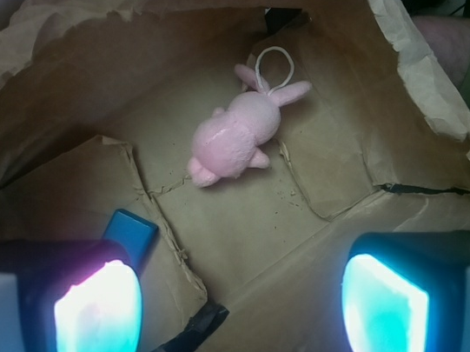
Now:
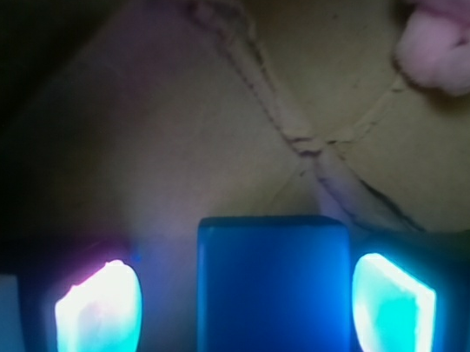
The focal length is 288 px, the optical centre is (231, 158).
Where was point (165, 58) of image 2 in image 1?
[101, 145]
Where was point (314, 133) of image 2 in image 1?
[147, 187]
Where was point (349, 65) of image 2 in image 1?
[171, 164]
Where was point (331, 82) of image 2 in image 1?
[161, 169]
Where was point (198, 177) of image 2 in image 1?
[100, 191]
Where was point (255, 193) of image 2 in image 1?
[118, 202]
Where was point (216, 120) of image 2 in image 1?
[113, 173]
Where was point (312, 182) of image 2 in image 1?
[140, 204]
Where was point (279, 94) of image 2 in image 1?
[139, 169]
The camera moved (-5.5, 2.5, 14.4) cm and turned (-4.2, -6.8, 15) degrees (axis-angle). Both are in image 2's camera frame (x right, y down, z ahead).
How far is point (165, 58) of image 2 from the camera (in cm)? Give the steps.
Match in image 1: (101, 145)
Lens distortion: small
Corrected for the turn = (101, 145) rotated by (4.2, 6.8, -15) degrees = (138, 153)
Shift in y = 153 − 58 = 95 px
Pixels from centre = 153 − 158 = -5 px
Depth = (focal length × move down − pixels from centre × move ahead) / shift = (288 × 2.5 − (-5) × 14.4) / 95 = (720 − (-72)) / 95 = 792 / 95 = 8.3 cm
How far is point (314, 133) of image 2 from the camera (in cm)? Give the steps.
Match in image 1: (147, 187)
Lens distortion: small
Corrected for the turn = (147, 187) rotated by (4.2, 6.8, -15) degrees = (190, 181)
Shift in x = 190 − 314 = -124 px
Pixels from centre = 190 − 231 = -41 px
Depth = (focal length × move right − pixels from centre × move ahead) / shift = (288 × (-5.5) − (-41) × 14.4) / (-124) = (-1584 − (-590.4)) / (-124) = -993.6 / (-124) = 8.0 cm
